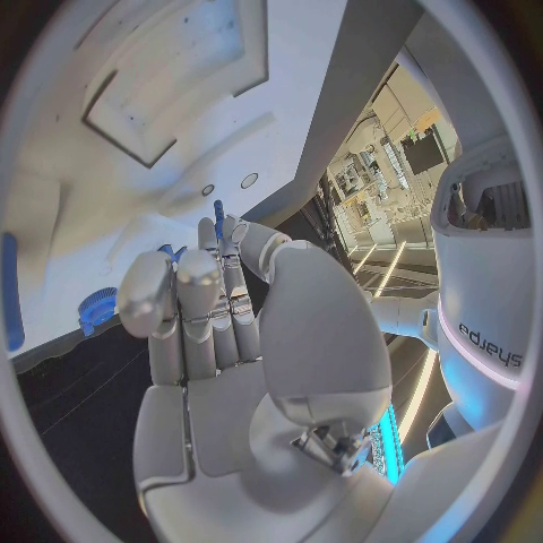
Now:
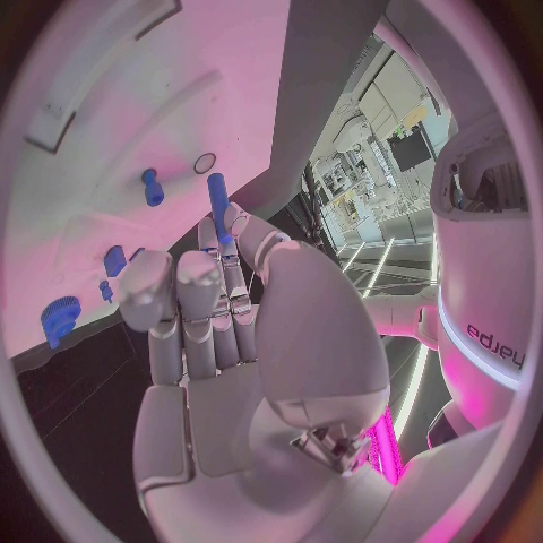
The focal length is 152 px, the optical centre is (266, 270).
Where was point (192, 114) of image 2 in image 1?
[249, 146]
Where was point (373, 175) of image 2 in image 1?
[386, 177]
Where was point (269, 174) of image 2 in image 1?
[293, 184]
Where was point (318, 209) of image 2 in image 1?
[331, 211]
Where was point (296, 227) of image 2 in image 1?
[311, 230]
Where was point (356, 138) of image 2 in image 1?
[369, 139]
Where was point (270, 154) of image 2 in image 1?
[296, 169]
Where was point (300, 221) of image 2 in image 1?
[314, 223]
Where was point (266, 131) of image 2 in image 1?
[297, 153]
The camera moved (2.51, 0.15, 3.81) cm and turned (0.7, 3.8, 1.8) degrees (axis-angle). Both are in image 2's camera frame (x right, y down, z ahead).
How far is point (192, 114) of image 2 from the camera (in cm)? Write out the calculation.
Same point in image 1: (249, 146)
Lens distortion: too large to triangulate
Depth: about 7.6 cm
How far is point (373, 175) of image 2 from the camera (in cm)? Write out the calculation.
Same point in image 1: (386, 177)
Lens distortion: too large to triangulate
Depth: about 213.9 cm
